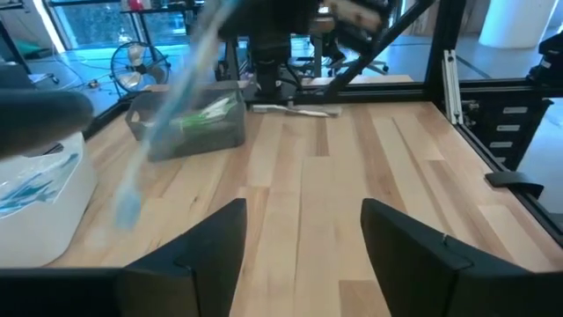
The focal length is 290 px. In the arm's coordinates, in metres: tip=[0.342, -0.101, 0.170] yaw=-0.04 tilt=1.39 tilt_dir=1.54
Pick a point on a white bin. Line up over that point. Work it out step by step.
White bin: pixel (38, 228)
Where the gripper would land: below the image
Offset right in the image ≈ -0.284 m
Offset up in the image ≈ 0.141 m
Image right, in the arm's axes = (cos(yaw), sin(yaw)) = (cos(-0.04), sin(-0.04)) = (0.999, -0.040)
Image up, in the arm's axes = (-sin(yaw), cos(yaw)) = (0.040, 0.999)
Move = offset right × image right + offset up × image up = -0.284 × (0.999, -0.040) + 0.141 × (0.040, 0.999) = (-0.278, 0.152) m
New position = tip + move = (0.342, -0.101) + (-0.278, 0.152) = (0.064, 0.051) m
Distance to move = √((-0.278)² + 0.152²) = 0.317 m
Lined up to begin with (within 0.02 m)? 0.317 ≥ 0.02, so no
